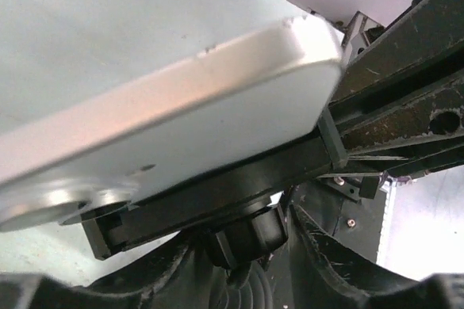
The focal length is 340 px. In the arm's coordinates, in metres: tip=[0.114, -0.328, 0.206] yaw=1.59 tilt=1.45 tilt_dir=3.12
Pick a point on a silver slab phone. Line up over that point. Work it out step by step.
Silver slab phone: pixel (151, 115)
Spot straight below the gripper: (247, 211)
Offset right in the image ~ -0.043 m
Offset up in the image ~ -0.034 m (measured in the arm's xy plane; from this camera angle, the point appears above the landing spot)
Image right, in the arm's axes = (cos(yaw), sin(yaw)) = (cos(1.59), sin(1.59)) = (-0.019, 1.000)
Image up, in the arm's axes = (-sin(yaw), cos(yaw)) = (-1.000, -0.019)
Move = offset right * image right + offset up * image up = -0.043 * (-0.019, 1.000) + (-0.034) * (-1.000, -0.019) = (0.035, -0.042) m
Target = tip + move = (0.114, -0.328) + (0.035, -0.042) = (0.149, -0.370) m
Distance to move = sqrt(0.035**2 + (-0.042)**2) = 0.055 m
Lined up to begin with (within 0.02 m)? 0.055 >= 0.02, so no
